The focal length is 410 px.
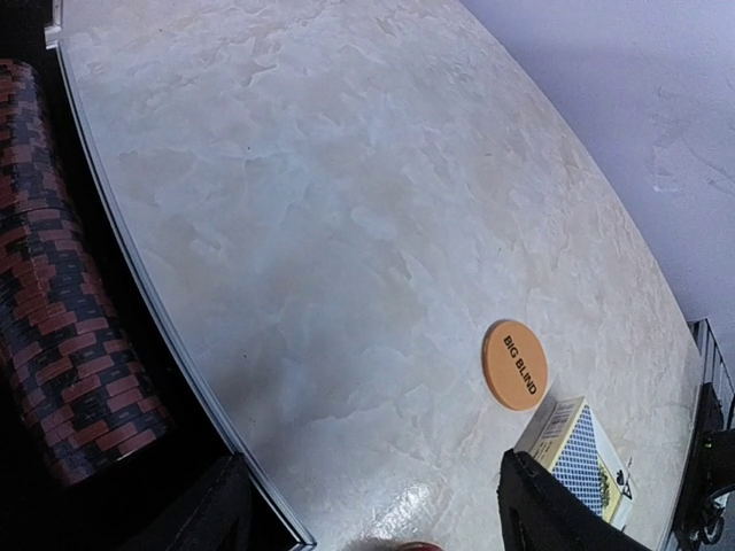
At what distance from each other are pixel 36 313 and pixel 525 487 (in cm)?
12.1

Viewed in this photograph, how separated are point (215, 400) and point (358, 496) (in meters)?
0.07

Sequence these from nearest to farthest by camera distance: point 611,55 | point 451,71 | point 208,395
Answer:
point 208,395
point 451,71
point 611,55

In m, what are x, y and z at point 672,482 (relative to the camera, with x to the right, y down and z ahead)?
(0.266, 0.181, 0.253)

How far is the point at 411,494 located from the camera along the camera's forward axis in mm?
150

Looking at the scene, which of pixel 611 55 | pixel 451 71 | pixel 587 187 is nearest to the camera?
pixel 451 71

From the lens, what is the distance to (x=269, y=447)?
13.2 centimetres

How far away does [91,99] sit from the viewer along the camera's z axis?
0.14 meters

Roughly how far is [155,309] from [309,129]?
0.12 m

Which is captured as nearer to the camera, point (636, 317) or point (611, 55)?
point (636, 317)

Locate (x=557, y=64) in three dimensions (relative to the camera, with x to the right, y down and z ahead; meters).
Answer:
(0.227, -0.254, 0.407)

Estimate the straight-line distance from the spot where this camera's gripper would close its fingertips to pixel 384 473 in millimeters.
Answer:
61

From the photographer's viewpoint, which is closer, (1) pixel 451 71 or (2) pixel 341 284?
(2) pixel 341 284

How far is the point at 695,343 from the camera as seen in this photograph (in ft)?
1.30

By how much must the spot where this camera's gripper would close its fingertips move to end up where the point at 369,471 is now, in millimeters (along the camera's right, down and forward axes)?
(-1, 25, 52)

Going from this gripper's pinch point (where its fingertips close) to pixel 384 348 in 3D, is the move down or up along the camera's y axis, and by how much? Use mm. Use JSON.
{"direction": "up", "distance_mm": 20}

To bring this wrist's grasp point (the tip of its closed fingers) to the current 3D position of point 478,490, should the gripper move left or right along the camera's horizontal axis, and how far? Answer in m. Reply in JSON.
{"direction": "right", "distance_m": 0.049}

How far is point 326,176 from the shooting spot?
191 millimetres

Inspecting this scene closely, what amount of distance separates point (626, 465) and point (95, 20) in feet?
1.44

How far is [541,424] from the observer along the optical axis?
199 mm

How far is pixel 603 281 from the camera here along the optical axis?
0.29m

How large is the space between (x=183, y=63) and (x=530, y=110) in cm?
30.1

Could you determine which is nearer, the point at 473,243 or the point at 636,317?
the point at 473,243

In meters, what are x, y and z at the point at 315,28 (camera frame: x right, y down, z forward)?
(-0.036, -0.165, 0.235)

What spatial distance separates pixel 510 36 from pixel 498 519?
1.658 ft

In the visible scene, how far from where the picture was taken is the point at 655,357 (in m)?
0.30

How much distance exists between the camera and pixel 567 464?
0.559 feet
